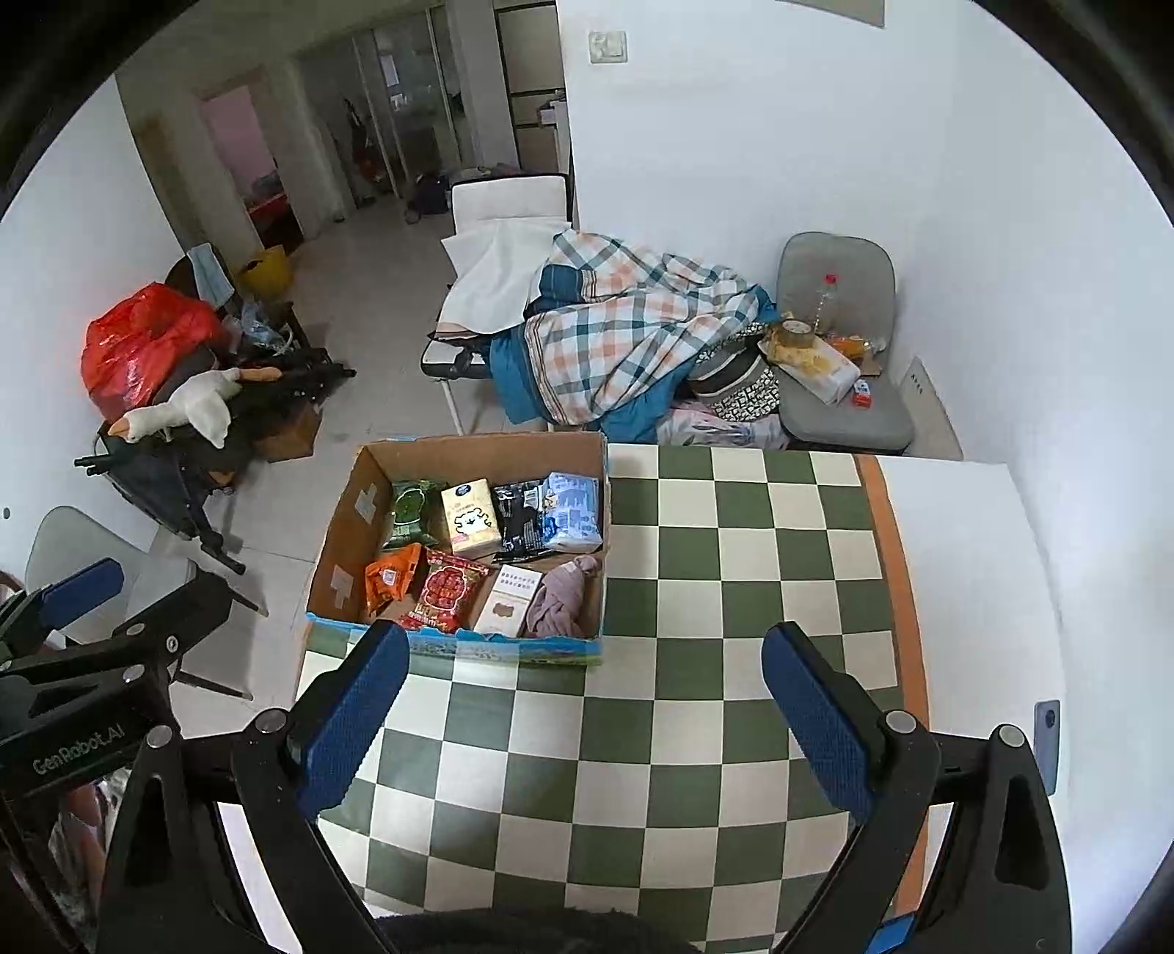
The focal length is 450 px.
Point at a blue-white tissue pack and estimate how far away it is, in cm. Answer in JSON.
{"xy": [569, 494], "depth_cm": 55.7}
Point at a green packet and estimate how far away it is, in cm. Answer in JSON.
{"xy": [413, 498], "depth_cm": 57.8}
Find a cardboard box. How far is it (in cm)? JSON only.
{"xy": [291, 442], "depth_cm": 165.6}
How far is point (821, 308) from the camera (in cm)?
108.3
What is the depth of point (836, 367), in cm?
102.3
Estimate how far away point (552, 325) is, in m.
1.105
